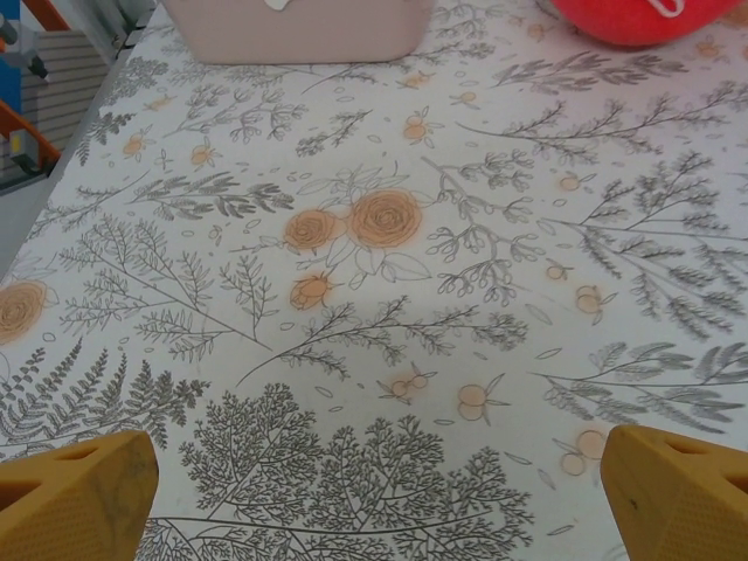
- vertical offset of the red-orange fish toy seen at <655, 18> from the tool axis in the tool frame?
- up by 3.7 inches
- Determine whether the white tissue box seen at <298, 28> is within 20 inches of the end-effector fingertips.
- yes
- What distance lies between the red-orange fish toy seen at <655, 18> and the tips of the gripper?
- 10.6 inches
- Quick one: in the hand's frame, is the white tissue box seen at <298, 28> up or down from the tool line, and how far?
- up by 3.7 inches
